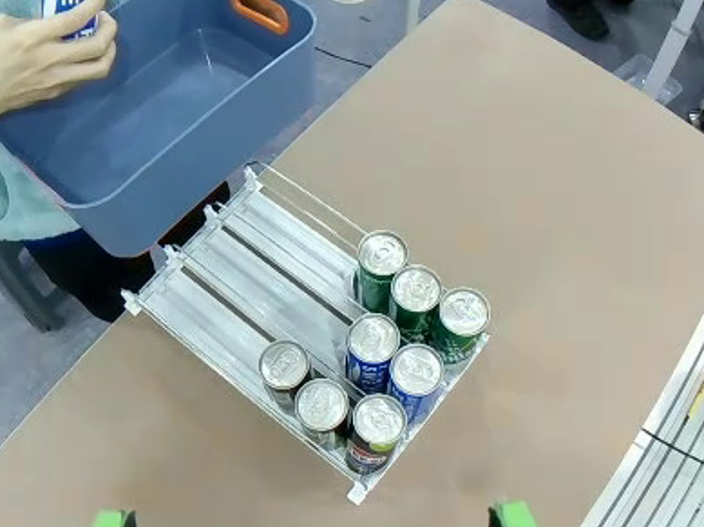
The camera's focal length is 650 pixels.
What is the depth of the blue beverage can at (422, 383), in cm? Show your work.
Actual size ≈ 5.0 cm
Edges: (390, 383), (442, 383)
Apparent size = 442 - 390 = 52 px
Depth = focal length × actual size / apparent size = 650 × 5.0 / 52 = 62.5 cm
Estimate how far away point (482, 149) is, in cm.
87.1
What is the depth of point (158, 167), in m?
0.52
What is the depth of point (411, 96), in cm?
91.0
